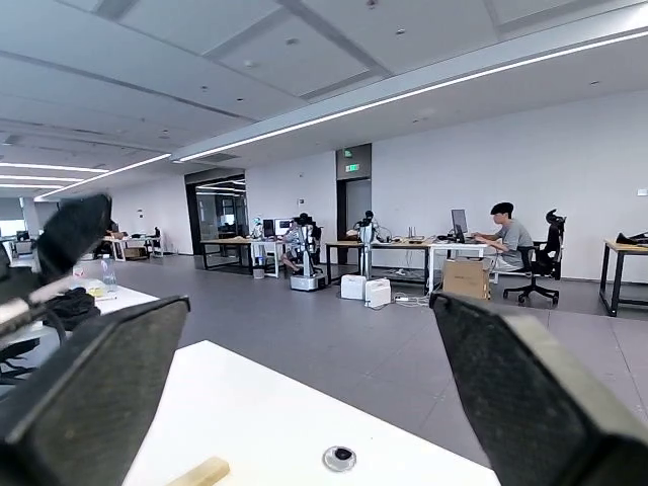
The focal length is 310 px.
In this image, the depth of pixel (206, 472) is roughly forty-four centimetres.
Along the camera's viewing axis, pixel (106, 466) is six centimetres out.
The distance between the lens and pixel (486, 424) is seven centimetres.
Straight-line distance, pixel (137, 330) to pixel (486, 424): eight centimetres.
